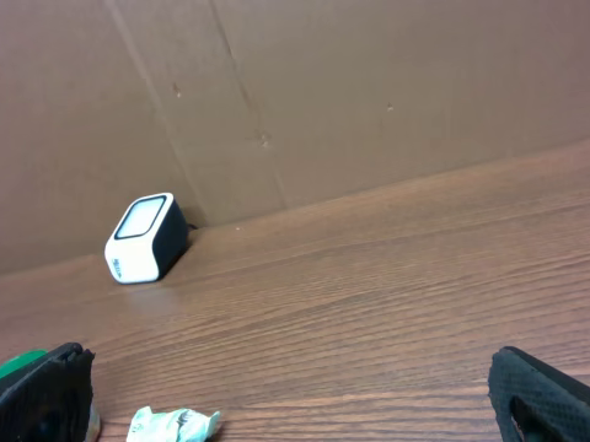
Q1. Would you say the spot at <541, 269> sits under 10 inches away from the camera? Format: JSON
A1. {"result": false}

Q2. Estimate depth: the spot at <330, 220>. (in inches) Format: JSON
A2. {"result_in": 22.9}

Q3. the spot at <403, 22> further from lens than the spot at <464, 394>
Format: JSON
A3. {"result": true}

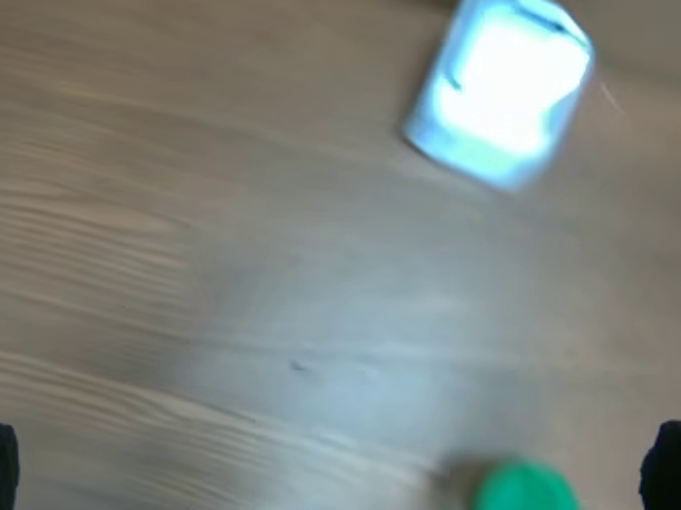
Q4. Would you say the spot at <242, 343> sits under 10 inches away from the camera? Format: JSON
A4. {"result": false}

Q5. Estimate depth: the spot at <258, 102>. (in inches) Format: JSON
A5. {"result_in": 21.1}

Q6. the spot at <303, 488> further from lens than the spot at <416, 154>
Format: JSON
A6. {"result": false}

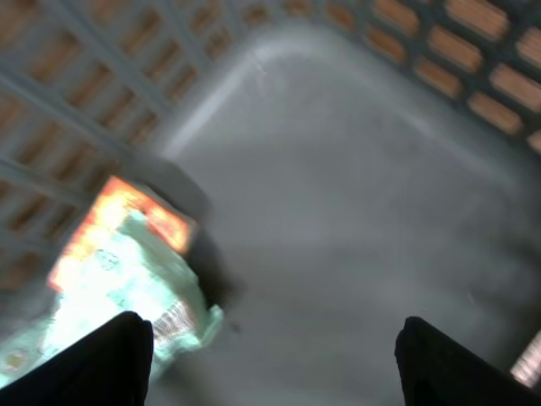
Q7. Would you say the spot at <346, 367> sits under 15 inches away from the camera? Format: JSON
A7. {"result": true}

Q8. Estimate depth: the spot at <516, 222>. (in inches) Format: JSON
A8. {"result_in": 7.9}

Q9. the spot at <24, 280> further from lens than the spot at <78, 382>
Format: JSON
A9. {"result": true}

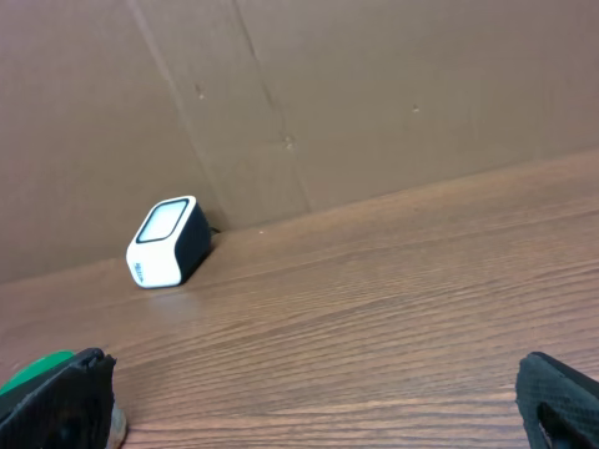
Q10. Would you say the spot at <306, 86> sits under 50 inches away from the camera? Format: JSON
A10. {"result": true}

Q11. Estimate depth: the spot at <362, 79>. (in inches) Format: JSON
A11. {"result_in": 21.9}

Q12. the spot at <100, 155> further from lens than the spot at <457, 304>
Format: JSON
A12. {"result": true}

